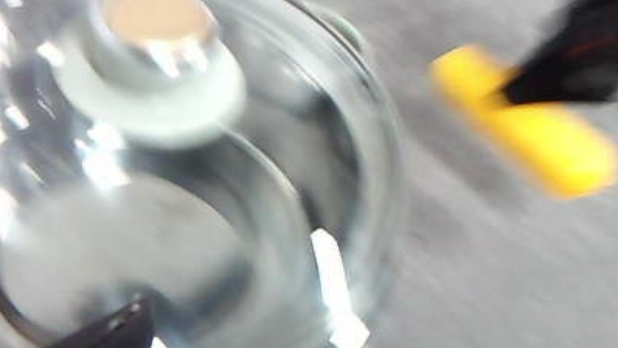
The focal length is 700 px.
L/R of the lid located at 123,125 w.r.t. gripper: Left
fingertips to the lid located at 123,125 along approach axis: 13.8 centimetres
